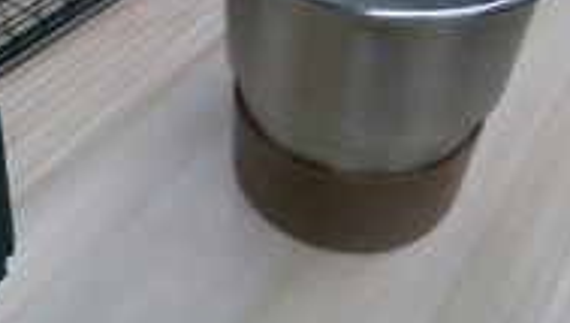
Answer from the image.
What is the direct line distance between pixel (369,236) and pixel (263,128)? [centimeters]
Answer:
I get 4.1 cm.
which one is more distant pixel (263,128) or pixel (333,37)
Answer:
Pixel (263,128) sits farther back.
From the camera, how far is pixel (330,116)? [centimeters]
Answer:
14.2 cm or so.
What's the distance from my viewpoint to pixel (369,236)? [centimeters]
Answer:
Approximately 17.7 cm.
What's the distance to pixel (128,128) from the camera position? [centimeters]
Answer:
I'd say 21.2 cm.
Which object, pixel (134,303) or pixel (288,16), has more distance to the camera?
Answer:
Pixel (134,303) is further away.
